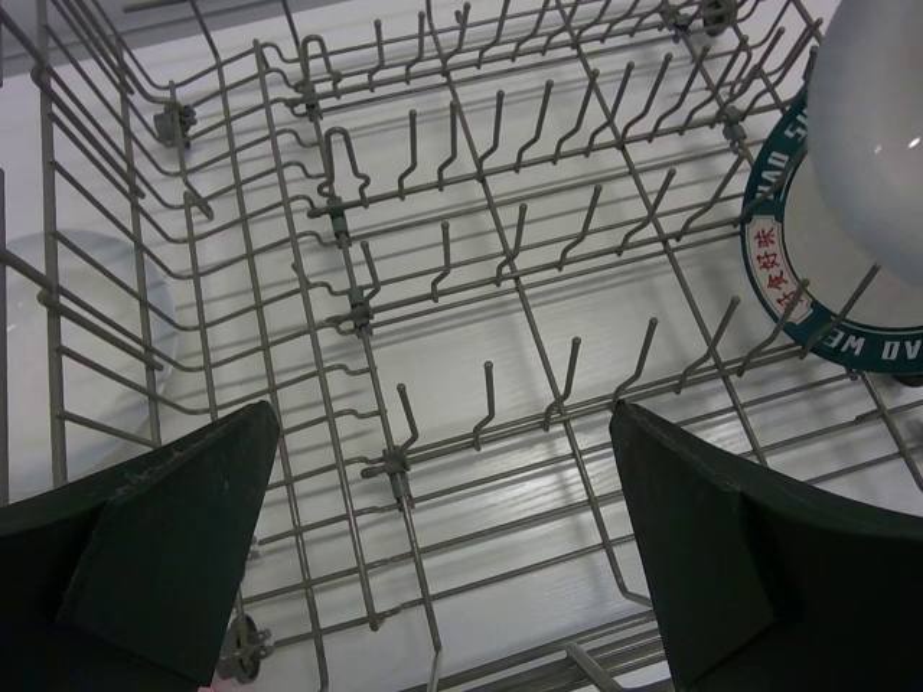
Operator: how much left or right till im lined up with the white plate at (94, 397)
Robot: 24.0 centimeters left
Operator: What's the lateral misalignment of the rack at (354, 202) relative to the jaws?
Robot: 7.3 centimeters left
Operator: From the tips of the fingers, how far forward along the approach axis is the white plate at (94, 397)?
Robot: Approximately 13.4 centimeters
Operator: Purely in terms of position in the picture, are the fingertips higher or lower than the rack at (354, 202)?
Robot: Lower
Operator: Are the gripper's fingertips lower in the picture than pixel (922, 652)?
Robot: No
